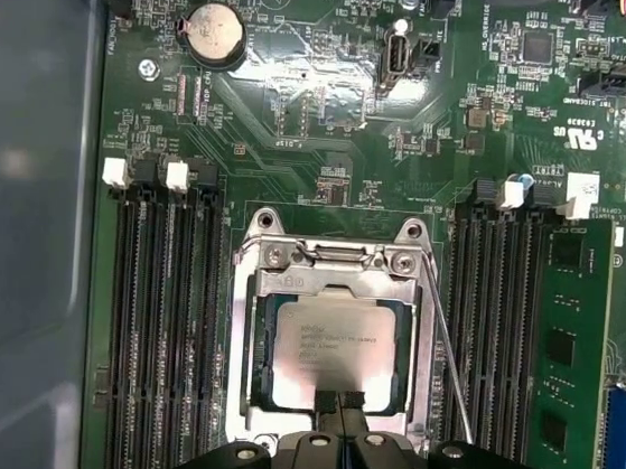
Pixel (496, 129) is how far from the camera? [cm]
17.0
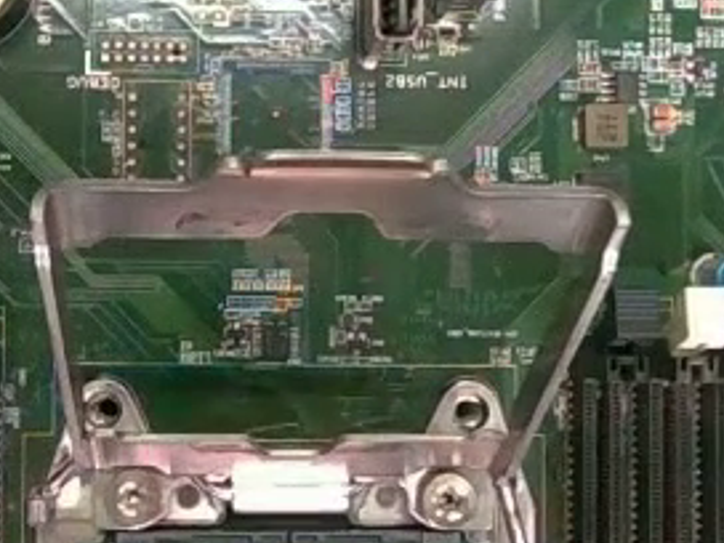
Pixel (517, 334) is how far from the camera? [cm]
16.7
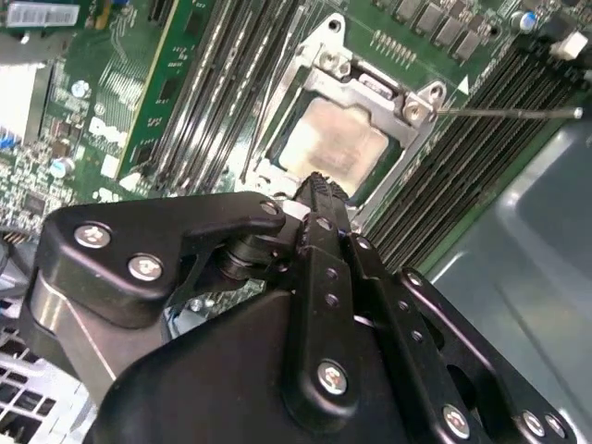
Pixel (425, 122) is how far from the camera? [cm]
17.5
